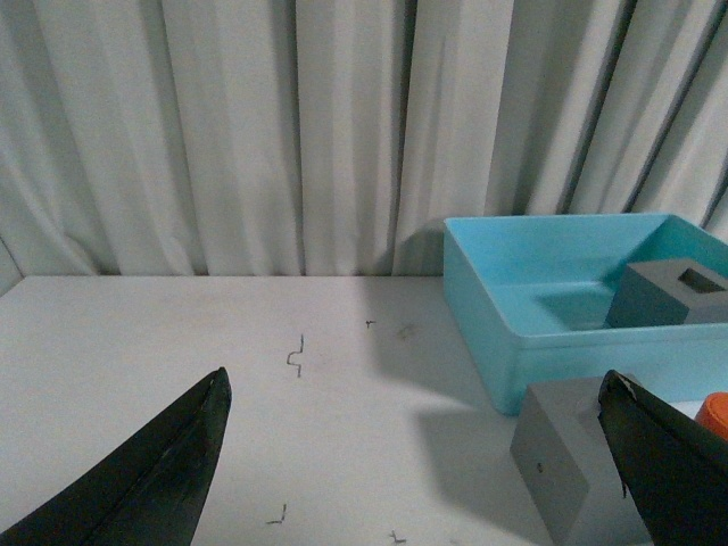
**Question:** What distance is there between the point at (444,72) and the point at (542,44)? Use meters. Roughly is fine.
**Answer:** about 0.12 meters

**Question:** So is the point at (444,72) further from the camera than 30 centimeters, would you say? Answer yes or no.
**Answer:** yes

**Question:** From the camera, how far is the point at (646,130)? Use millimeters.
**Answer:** about 529 millimeters

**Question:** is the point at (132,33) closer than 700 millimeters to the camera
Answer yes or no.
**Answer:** yes

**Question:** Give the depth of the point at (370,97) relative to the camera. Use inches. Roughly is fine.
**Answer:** about 20 inches

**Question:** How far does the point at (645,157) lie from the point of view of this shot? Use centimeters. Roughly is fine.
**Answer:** about 56 centimeters

